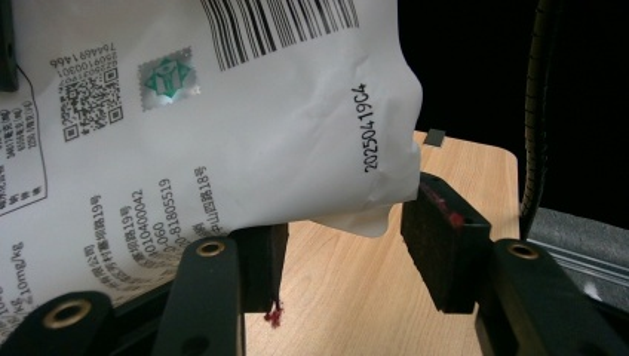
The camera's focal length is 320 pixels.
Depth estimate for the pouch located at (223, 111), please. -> 8.3 centimeters.
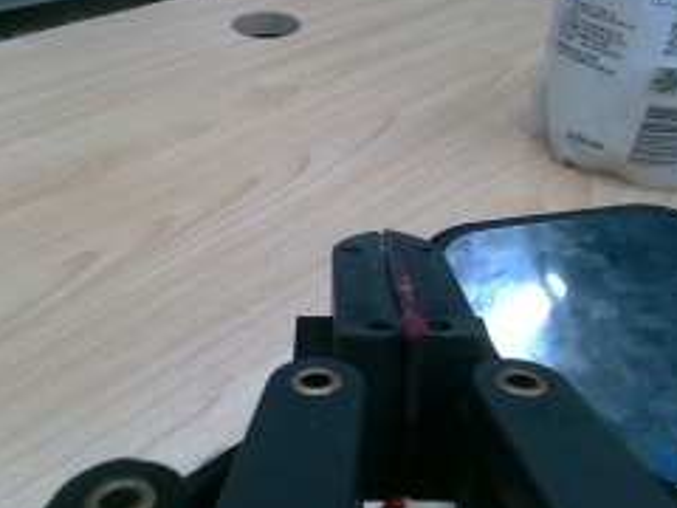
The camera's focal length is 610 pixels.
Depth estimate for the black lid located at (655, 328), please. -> 9.9 centimeters.
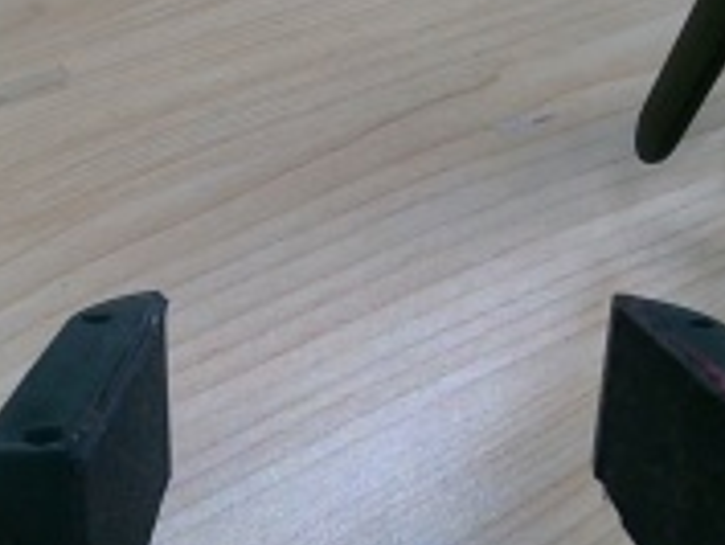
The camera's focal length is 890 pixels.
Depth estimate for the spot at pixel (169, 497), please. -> 14.4 centimeters.
